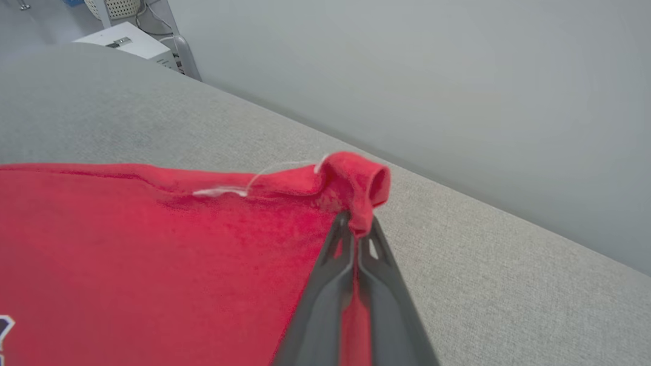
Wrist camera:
distance from pixel column 17, row 21 to the cushion seen at column 534, row 291 (cm)?
=> 229.9 cm
Estimate depth: the cushion seen at column 534, row 291. Give it in cm.
=> 26.9 cm
Depth reading at pixel column 17, row 21 (cm)?
=> 148.9 cm
What's the distance from my viewpoint to pixel column 641, row 236 (cm)?
=> 42.2 cm
How much distance lies between pixel column 528, row 275 and pixel column 560, row 2, point to point (cm)?
=> 30.0 cm
